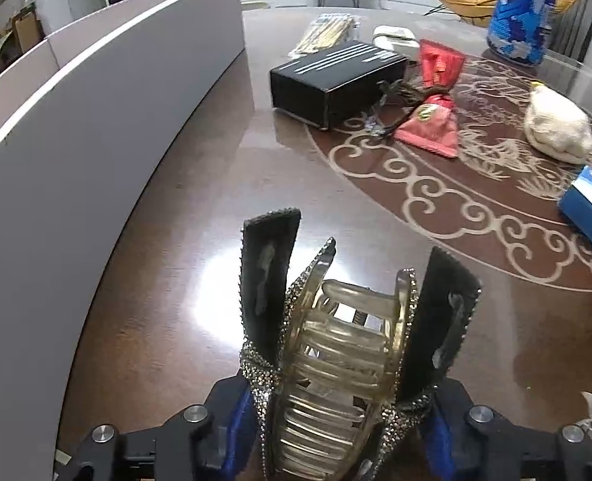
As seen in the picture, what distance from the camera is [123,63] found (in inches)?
5.98

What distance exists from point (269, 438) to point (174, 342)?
0.229 feet

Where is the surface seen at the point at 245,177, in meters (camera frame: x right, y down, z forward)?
(-0.031, -0.039, 0.197)

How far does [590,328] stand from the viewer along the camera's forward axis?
4.59 inches

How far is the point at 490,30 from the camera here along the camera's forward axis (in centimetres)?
31.9

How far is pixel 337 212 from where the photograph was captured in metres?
0.17

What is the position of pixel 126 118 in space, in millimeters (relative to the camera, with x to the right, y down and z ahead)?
(-103, -74, 168)

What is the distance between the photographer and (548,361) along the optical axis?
112 millimetres

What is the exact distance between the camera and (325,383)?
0.08 m

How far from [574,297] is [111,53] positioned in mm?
289

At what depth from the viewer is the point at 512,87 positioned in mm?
271

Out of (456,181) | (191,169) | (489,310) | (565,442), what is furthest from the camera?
(191,169)

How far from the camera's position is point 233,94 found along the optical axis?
0.27m

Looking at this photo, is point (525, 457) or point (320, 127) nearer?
point (525, 457)

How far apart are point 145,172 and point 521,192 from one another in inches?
9.77

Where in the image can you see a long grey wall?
[51, 155]

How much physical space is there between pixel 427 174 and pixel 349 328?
0.14 metres

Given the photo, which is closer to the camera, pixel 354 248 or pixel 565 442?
pixel 565 442
